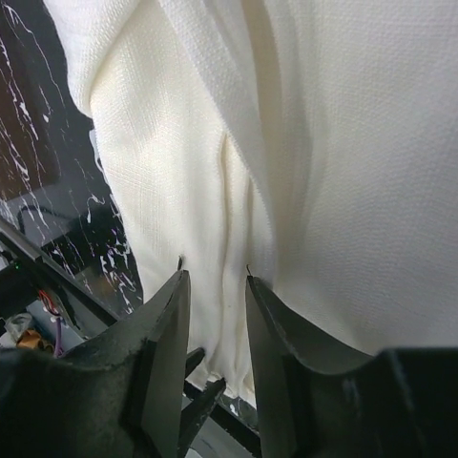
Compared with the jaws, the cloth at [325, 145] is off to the right.
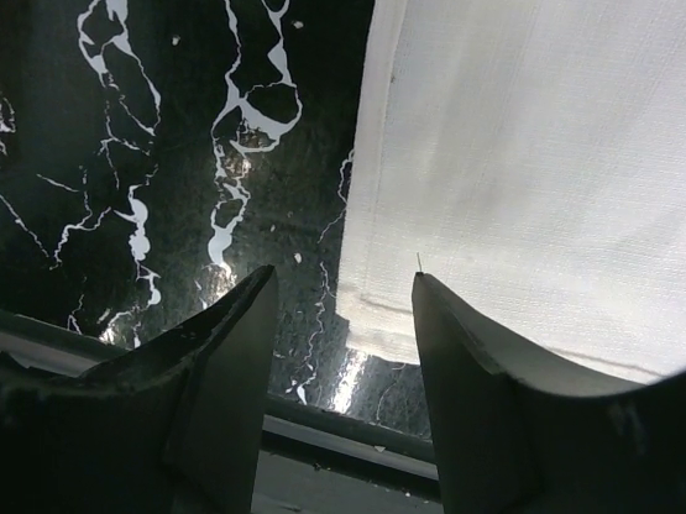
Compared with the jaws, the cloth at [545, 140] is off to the right.
